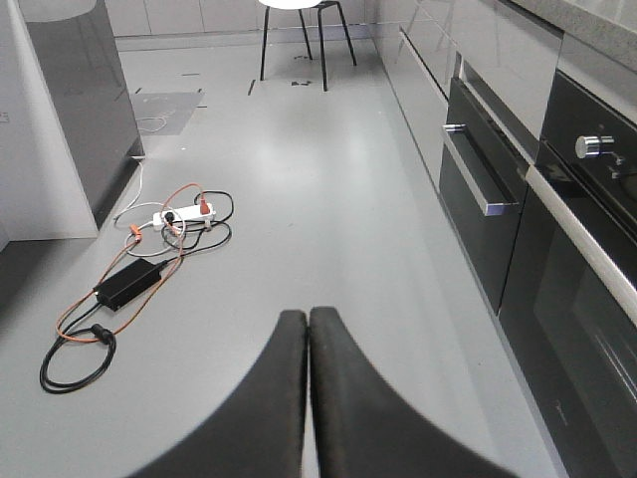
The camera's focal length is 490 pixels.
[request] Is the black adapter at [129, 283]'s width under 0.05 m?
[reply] no
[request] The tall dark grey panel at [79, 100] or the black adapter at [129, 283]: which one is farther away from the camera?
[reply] Between the tall dark grey panel at [79, 100] and the black adapter at [129, 283], the one lying at greater depth is the tall dark grey panel.
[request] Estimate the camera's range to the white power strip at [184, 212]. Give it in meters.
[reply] Looking through the camera, the white power strip at [184, 212] is about 1.789 m away.
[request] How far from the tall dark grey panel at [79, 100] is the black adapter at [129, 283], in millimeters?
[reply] The direct distance between the black adapter at [129, 283] and the tall dark grey panel at [79, 100] works out to 680 mm.
